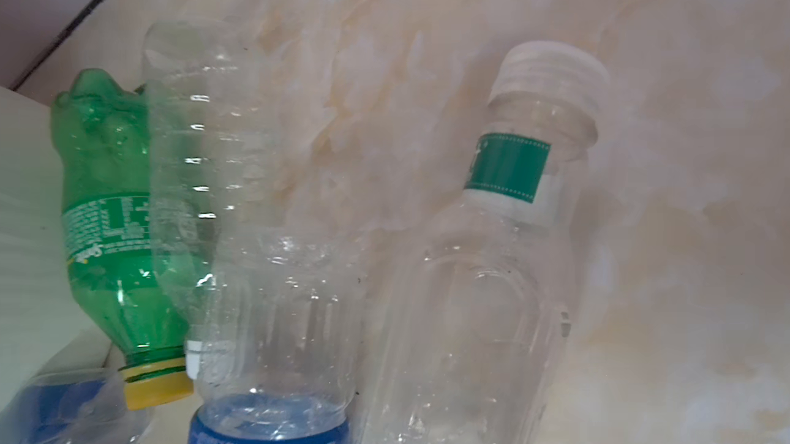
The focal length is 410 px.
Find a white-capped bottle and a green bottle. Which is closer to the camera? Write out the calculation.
White-capped bottle: at (473, 423), depth ≈ 13.3 cm
Green bottle: at (98, 114), depth ≈ 20.7 cm
Compare the depths: 13.3 < 20.7
Closer to the camera: white-capped bottle
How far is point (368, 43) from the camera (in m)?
0.214
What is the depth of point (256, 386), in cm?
15.4
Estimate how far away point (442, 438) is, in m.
0.135
